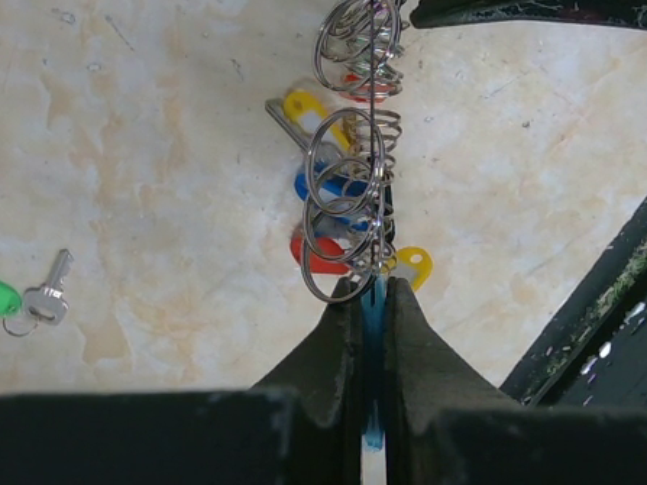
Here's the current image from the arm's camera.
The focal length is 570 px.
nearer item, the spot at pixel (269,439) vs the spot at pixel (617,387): spot at pixel (269,439)
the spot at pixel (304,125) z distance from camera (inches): 11
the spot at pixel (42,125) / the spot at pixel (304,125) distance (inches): 5
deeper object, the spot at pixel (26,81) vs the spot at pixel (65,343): spot at pixel (65,343)
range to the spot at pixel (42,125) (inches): 12
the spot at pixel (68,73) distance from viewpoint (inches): 11
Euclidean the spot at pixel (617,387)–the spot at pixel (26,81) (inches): 15
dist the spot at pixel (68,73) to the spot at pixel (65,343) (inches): 7
